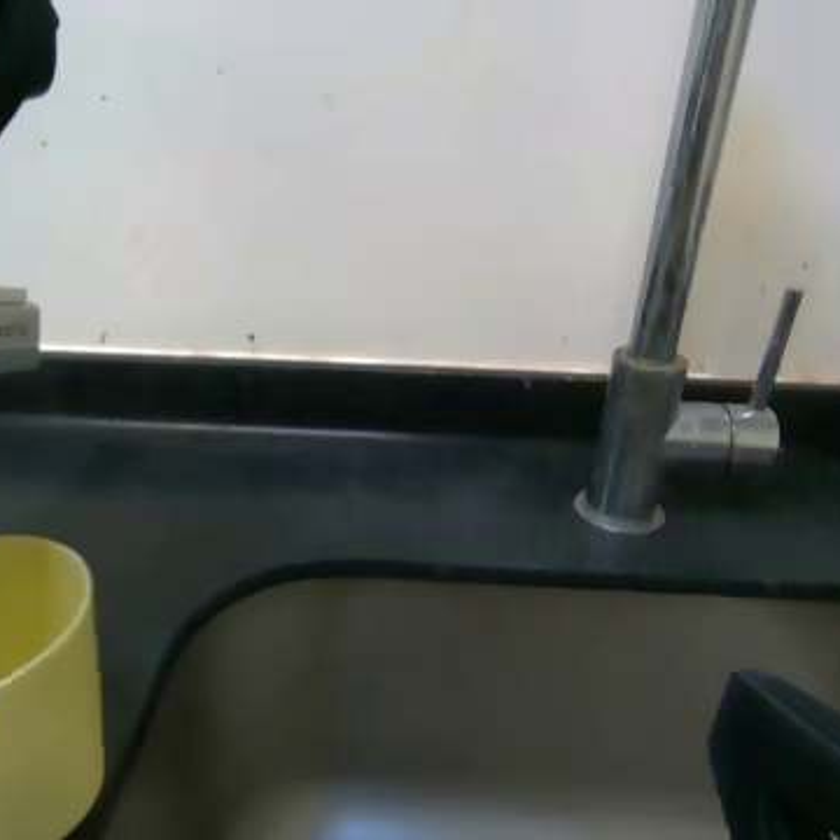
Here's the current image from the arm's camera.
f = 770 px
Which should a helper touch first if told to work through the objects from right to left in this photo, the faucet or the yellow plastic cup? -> the faucet
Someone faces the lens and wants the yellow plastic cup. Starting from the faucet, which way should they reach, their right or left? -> right
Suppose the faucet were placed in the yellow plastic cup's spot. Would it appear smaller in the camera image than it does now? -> no
